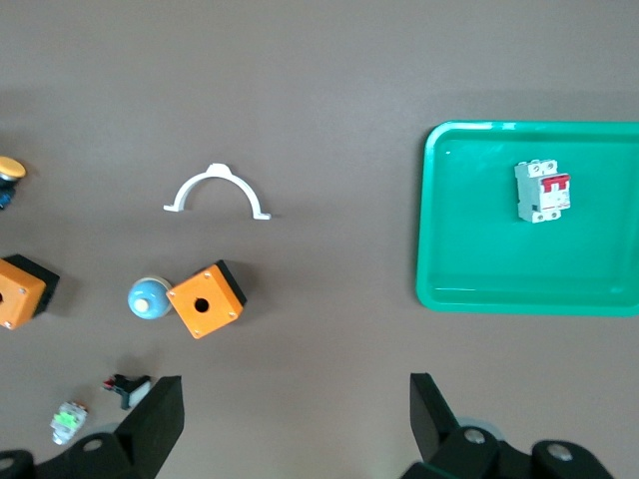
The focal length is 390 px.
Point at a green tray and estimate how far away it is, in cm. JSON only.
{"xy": [480, 249], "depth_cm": 55.8}
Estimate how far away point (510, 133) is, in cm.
50.5
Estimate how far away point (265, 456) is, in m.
0.651
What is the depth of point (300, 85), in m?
0.524
